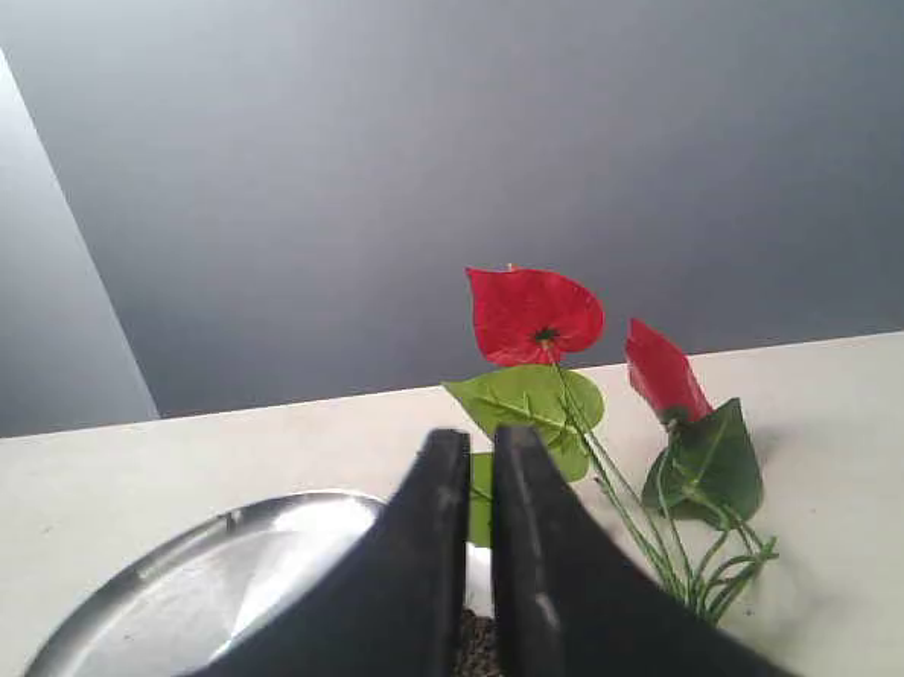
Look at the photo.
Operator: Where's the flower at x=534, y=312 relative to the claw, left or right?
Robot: From what I can see, right.
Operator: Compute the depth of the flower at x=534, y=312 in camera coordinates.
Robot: It's roughly 54.0 cm from the lens.
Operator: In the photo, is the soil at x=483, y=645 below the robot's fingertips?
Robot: Yes.
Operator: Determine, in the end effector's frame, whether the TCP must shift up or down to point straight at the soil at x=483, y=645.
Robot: For pointing at the soil at x=483, y=645, the required vertical shift in the end effector's frame is down.
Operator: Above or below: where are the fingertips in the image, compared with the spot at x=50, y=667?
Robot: The fingertips appear above the spot at x=50, y=667 in the image.
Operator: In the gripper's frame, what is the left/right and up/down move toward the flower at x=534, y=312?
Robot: It's 4.1 cm to the right and 13.8 cm down in the gripper's frame.
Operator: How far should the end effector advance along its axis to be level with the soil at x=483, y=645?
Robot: About 15.2 cm, forward only.
